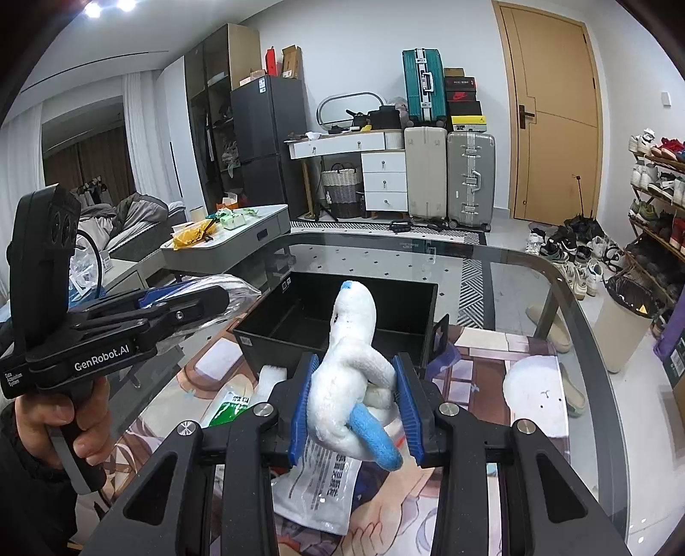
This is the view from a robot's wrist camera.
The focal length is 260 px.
Q: What depth would a depth sensor at the camera report for pixel (x=403, y=77)? Use a full sentence.
A: From where the picture was taken, pixel (x=403, y=77) is about 1.63 m away.
Q: What's the distance to pixel (x=531, y=160) from the camera position? Tell me briefly.
A: From the lens, pixel (x=531, y=160) is about 1.66 m away.
Q: Pixel (x=275, y=288) is how far from the camera? Use a full sentence.
A: The estimated depth of pixel (x=275, y=288) from the camera is 0.29 m.
Q: From where this photo was taken, how far away is pixel (x=159, y=245)? Tell me briefly.
A: Judging by eye, pixel (x=159, y=245) is 1.47 m from the camera.
Q: What margin of depth does pixel (x=460, y=323) have over pixel (x=280, y=389)? Use a full sentence.
A: The distance from the camera to pixel (x=460, y=323) exceeds that to pixel (x=280, y=389) by 0.25 m.
Q: is the camera less than 1 m away from pixel (x=394, y=90)
Return a boolean.
A: False
